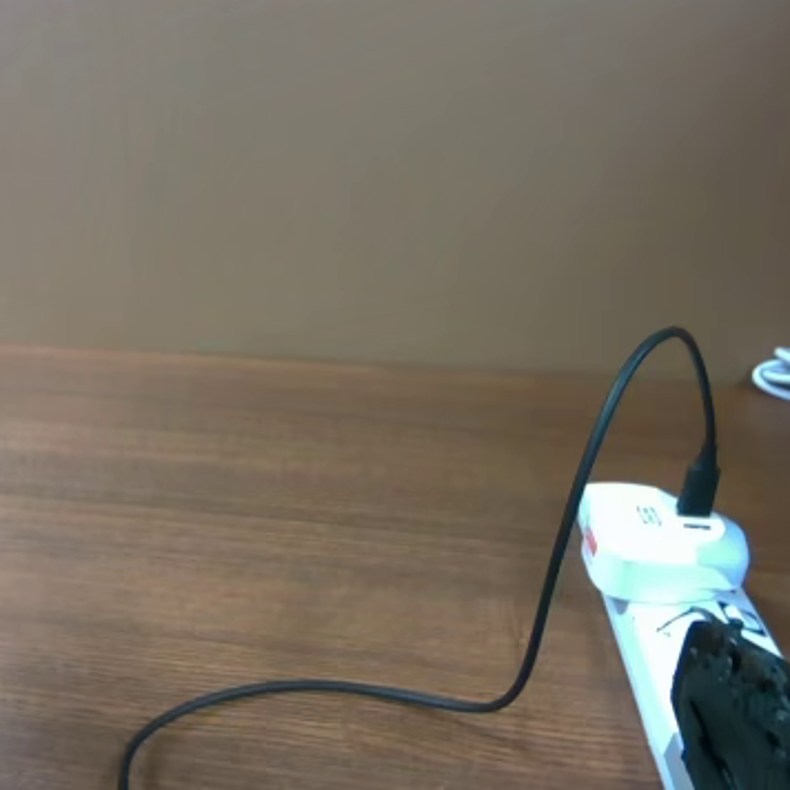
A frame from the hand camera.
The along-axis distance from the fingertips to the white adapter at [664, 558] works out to 19.5 cm.
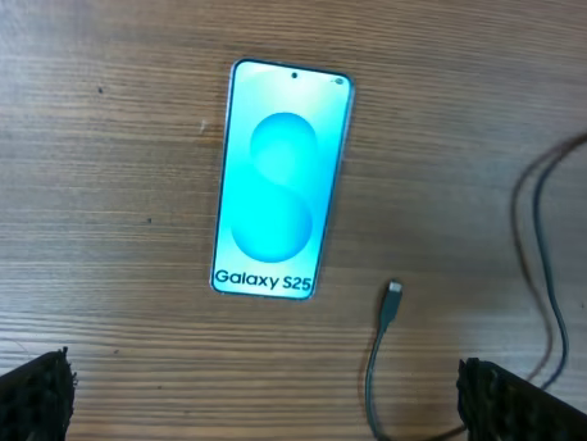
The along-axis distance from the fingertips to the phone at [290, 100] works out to 17.6 cm.
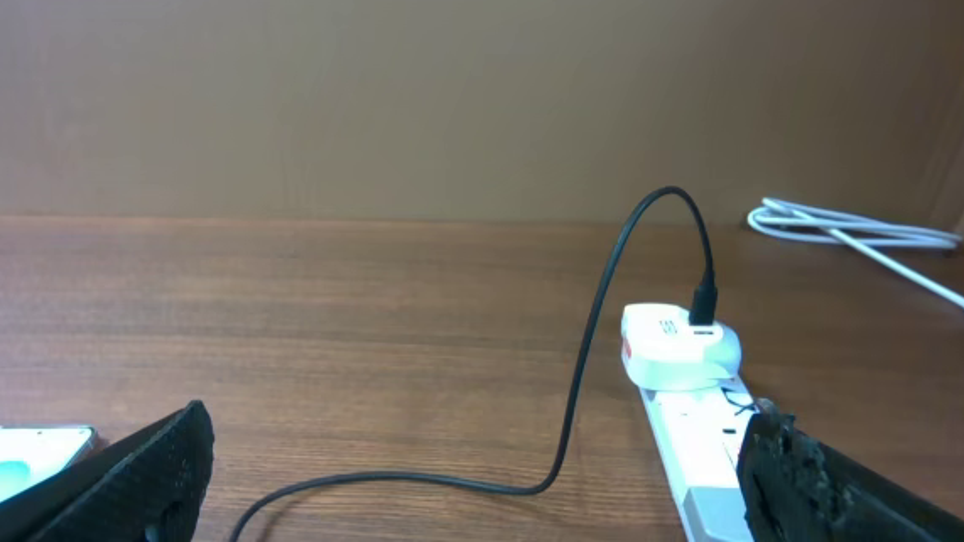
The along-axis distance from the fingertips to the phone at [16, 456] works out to 15.8 cm.
